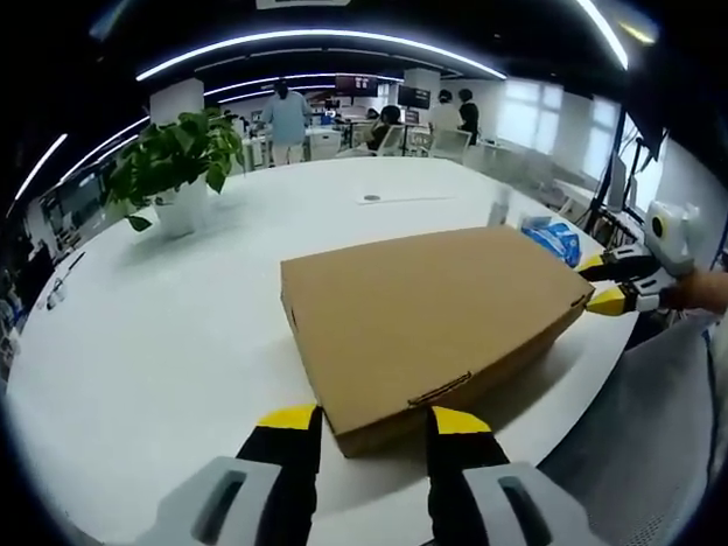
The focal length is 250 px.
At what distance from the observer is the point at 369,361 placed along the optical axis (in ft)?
0.396

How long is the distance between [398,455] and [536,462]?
134mm

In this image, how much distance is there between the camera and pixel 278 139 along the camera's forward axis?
2326 mm

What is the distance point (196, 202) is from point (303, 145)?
265.2 centimetres

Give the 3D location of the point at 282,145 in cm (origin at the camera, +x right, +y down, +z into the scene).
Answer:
(-91.5, -144.8, 239.3)

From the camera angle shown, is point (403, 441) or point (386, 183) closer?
point (403, 441)

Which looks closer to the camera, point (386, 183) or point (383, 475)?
point (383, 475)

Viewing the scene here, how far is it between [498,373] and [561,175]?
478.8cm

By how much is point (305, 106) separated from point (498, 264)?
2.843 m

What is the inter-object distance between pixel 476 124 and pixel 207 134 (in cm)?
313.3

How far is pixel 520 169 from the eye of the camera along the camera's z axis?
11.554 ft

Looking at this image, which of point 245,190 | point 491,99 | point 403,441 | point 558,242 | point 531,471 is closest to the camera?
point 531,471

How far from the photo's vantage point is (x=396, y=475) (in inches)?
5.58

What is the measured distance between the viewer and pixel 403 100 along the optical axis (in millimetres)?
2868

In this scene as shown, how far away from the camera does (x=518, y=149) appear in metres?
3.578

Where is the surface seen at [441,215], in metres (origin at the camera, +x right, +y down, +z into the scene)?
(0.176, -0.134, 0.533)

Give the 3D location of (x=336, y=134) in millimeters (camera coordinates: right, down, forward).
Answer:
(-361, -1762, 2760)

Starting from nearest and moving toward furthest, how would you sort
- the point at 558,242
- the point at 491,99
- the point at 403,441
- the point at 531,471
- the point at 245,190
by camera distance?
1. the point at 531,471
2. the point at 403,441
3. the point at 558,242
4. the point at 245,190
5. the point at 491,99

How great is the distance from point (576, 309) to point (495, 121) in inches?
218.74

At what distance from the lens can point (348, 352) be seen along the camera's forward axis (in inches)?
4.95

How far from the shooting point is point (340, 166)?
35.82 inches

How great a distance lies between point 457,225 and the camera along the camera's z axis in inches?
19.49
